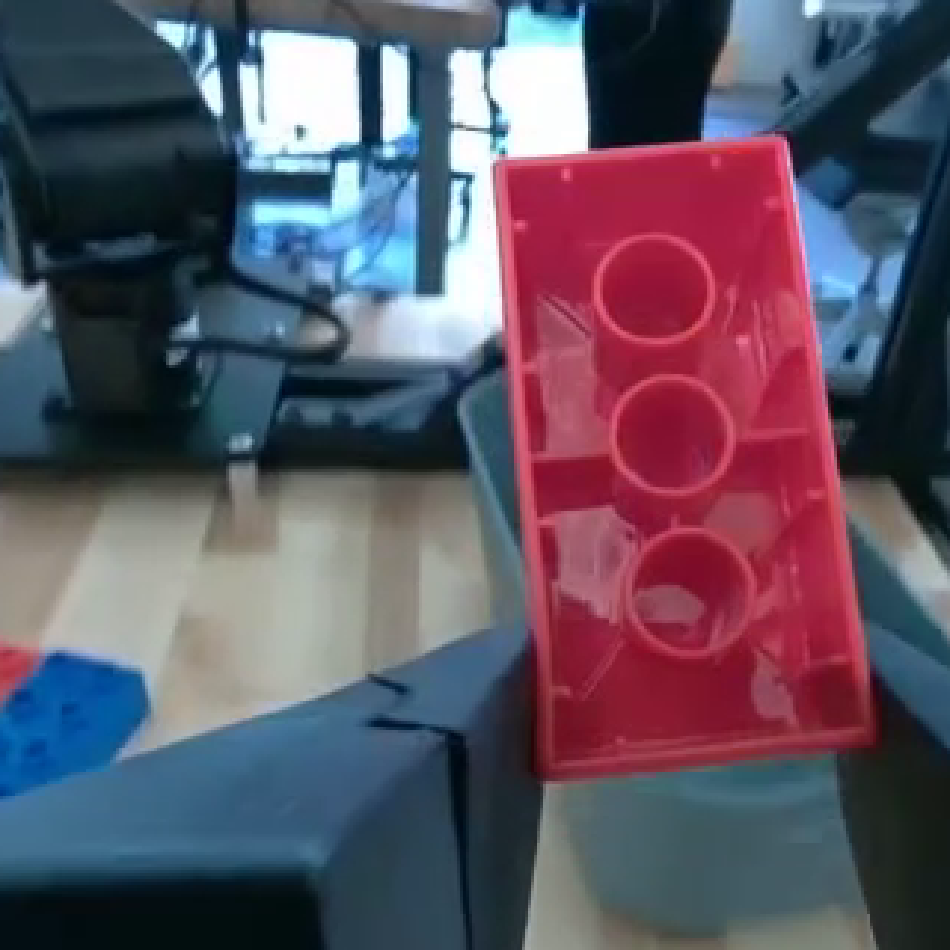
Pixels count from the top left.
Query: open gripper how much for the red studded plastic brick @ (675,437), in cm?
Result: 3.1 cm
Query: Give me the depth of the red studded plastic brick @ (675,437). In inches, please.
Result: 3.9 in
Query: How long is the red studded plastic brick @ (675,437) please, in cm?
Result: 6.3 cm
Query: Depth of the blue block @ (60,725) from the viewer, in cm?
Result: 28.0 cm
